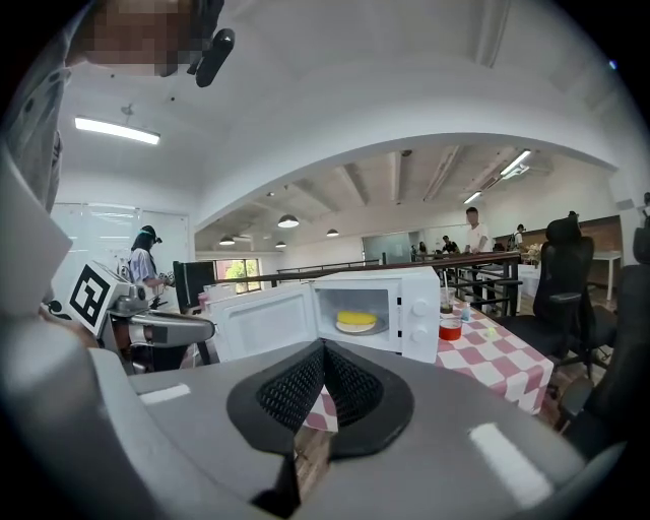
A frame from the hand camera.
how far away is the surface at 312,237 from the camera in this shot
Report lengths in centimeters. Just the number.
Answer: 584.6
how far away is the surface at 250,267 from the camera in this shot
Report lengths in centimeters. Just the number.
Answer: 518.6
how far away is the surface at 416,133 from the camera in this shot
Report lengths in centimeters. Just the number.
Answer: 106.0
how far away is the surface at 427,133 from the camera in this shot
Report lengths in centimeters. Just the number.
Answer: 101.8
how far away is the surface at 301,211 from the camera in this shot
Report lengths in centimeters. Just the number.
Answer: 531.5
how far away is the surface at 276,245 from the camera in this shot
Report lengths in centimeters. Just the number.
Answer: 543.0
